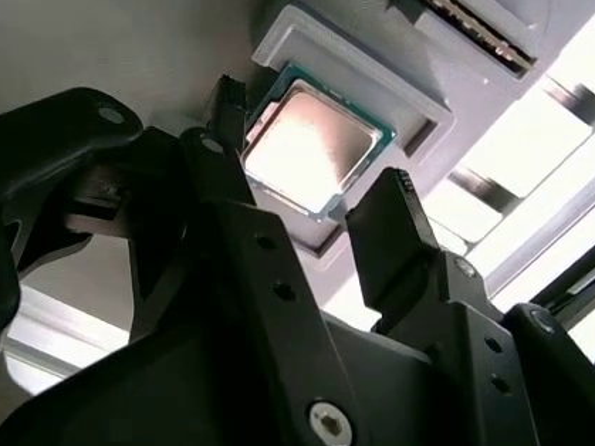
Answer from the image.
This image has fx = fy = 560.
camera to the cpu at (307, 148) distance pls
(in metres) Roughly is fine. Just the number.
0.16
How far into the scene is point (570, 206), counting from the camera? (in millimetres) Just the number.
200
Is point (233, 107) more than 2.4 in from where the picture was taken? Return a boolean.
true
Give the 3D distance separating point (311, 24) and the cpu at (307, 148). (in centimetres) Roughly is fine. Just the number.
3
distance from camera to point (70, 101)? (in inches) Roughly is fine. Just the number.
4
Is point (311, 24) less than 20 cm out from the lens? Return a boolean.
true
